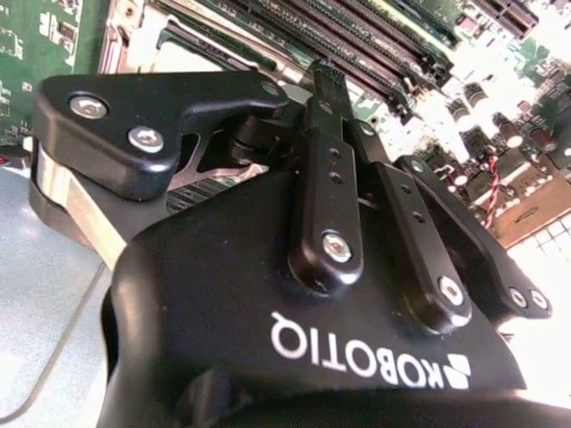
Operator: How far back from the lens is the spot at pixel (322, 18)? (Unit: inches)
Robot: 5.4 in
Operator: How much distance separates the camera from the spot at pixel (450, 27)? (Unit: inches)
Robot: 5.4 in
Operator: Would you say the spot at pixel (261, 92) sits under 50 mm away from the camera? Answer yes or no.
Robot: No
